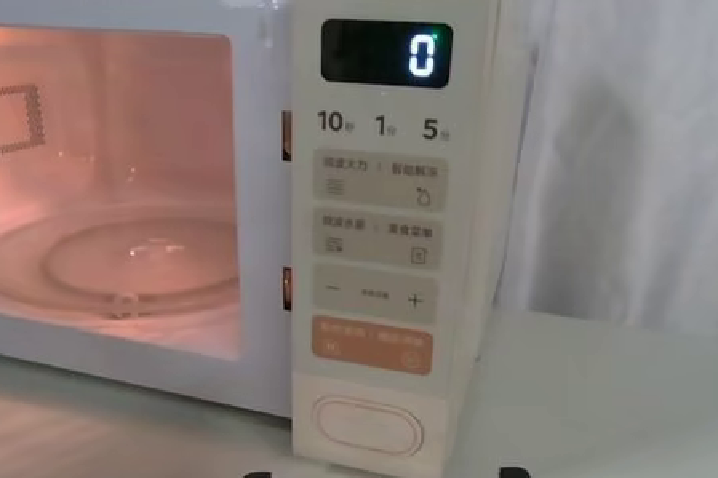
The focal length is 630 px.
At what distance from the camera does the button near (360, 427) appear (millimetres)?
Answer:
317 millimetres
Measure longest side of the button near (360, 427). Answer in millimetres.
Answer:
56 millimetres
